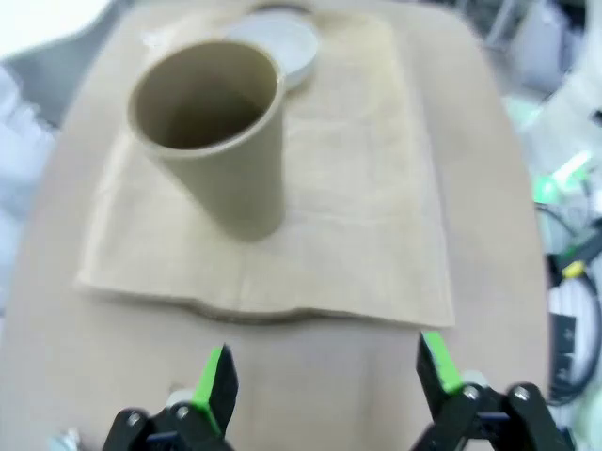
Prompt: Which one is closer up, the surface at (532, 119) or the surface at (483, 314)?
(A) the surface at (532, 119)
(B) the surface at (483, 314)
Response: B

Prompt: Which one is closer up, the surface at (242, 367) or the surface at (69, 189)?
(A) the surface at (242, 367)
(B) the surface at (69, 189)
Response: A

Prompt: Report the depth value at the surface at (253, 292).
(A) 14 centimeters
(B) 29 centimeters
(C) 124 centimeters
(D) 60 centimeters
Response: B

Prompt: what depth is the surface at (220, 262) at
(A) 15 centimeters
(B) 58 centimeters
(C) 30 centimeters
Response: C

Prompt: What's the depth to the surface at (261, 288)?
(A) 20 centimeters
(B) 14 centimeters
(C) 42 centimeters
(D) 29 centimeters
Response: D

